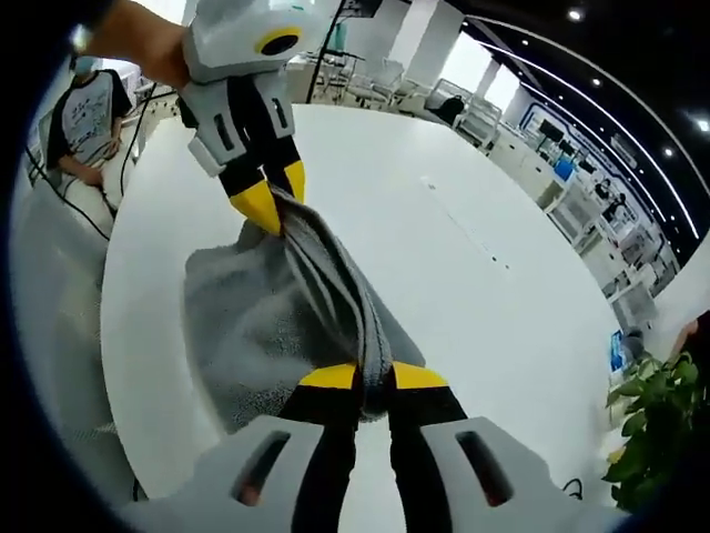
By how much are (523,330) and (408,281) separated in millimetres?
212

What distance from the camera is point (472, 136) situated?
2299mm

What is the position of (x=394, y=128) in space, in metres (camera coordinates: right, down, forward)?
(0.087, -0.424, 0.672)

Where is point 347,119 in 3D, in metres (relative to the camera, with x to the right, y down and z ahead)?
(-0.058, -0.413, 0.603)

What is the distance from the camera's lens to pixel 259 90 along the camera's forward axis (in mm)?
129

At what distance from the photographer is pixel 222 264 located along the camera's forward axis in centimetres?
21.1

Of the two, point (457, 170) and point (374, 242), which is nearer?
point (374, 242)

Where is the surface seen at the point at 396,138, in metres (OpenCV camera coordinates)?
(0.084, -0.349, 0.609)

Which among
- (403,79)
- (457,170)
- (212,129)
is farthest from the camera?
(403,79)

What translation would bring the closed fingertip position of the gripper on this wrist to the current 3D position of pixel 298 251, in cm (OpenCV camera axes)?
(-5.8, -6.1, 2.7)

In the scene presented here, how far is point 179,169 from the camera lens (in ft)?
0.950

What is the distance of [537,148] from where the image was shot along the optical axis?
3.995 metres

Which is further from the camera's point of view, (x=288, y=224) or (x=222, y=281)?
(x=222, y=281)

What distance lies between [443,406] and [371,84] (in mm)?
3377

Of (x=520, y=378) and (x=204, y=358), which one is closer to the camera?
(x=204, y=358)

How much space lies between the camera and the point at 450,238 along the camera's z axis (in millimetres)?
379

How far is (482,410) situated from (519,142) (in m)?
2.811

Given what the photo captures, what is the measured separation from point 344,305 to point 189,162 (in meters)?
0.409

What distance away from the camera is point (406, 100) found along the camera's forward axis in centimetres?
285.9

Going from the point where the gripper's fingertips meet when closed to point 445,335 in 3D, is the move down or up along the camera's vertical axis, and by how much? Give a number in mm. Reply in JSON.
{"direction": "down", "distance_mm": 34}

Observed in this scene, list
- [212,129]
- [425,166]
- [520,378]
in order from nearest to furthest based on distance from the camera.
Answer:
[212,129] → [520,378] → [425,166]

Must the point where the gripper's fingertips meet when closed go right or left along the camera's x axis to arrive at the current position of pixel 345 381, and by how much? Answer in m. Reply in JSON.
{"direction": "left", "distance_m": 0.020}

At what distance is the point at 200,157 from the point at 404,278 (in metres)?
0.253

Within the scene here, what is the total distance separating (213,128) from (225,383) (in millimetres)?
186

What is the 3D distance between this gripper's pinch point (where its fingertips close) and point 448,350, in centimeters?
15.2

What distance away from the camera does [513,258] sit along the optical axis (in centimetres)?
41.5

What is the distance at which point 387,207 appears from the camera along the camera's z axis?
1.231 feet
